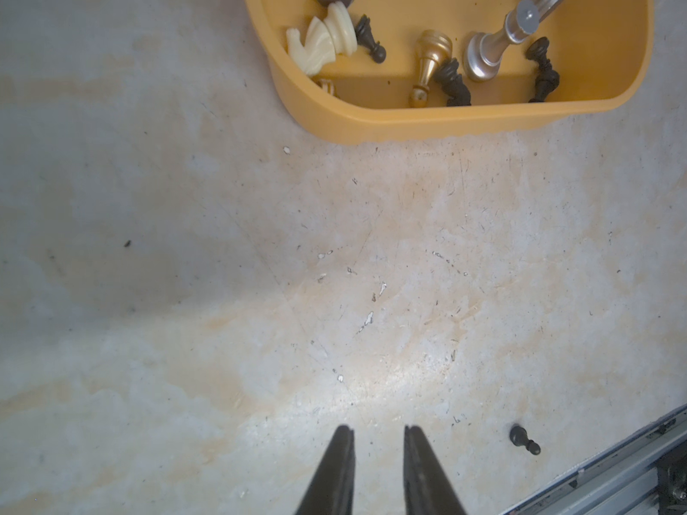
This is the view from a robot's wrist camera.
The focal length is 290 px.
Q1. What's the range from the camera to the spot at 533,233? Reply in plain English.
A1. From the viewpoint of this photo, the spot at 533,233 is 9.1 inches away.

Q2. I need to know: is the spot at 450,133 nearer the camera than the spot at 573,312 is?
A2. yes

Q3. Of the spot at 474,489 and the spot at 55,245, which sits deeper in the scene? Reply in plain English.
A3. In terms of distance to the camera, between the spot at 474,489 and the spot at 55,245 the larger belongs to the spot at 474,489.

